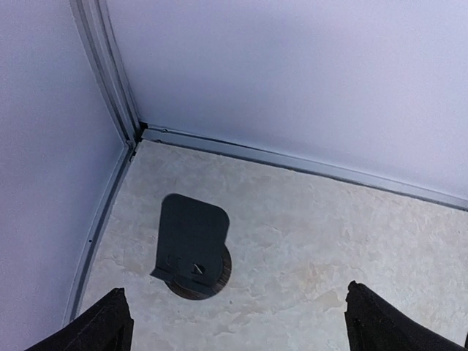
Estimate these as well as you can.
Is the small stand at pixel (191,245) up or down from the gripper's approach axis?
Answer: down
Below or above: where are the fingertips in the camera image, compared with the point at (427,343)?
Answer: above
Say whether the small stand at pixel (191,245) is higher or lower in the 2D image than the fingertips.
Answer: higher
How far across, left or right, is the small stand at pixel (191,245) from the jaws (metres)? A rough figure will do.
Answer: 0.04m left
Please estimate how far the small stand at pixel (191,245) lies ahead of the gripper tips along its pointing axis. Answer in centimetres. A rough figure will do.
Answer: 13cm
